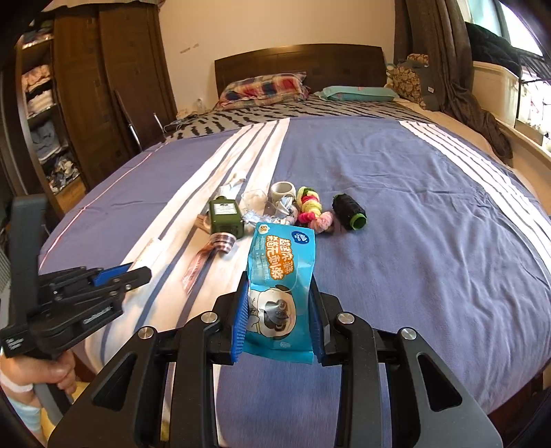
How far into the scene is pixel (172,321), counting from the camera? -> 17.0 cm.
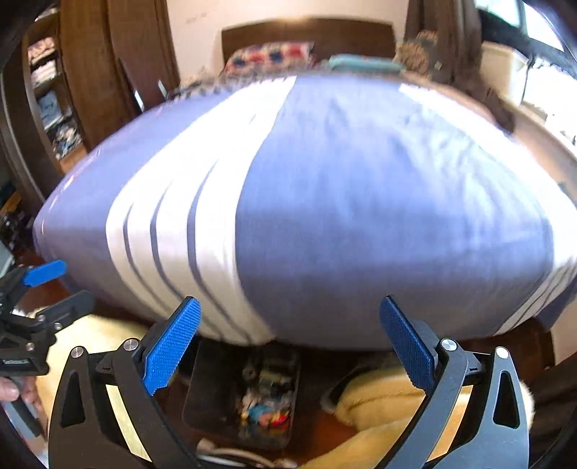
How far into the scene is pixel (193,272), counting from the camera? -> 21.0 cm.
